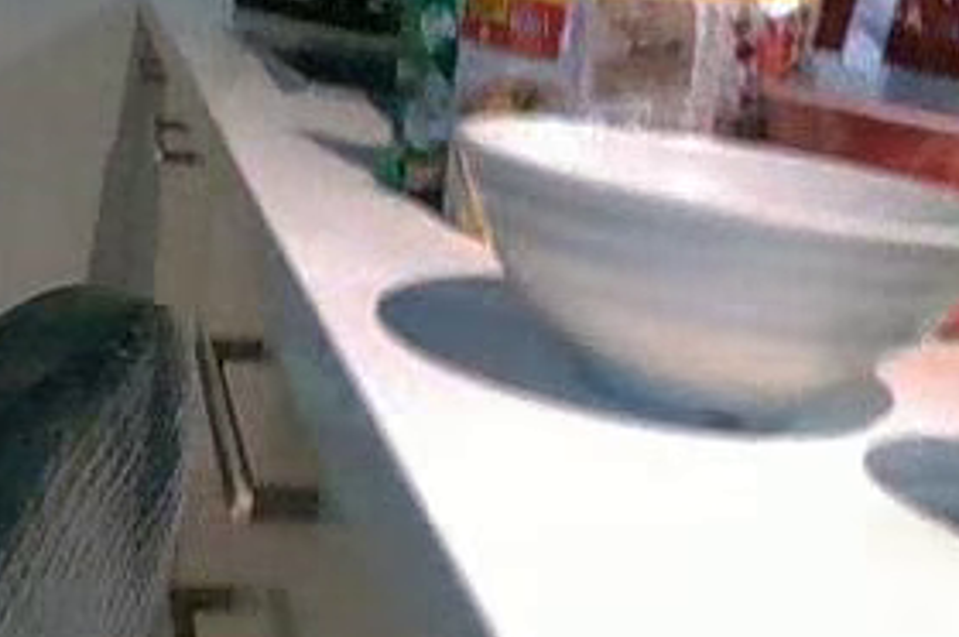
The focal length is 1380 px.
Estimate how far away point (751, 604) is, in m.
0.270
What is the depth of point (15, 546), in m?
0.068
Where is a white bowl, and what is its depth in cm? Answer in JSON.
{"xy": [731, 275], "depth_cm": 34.2}
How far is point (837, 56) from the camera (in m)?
0.638
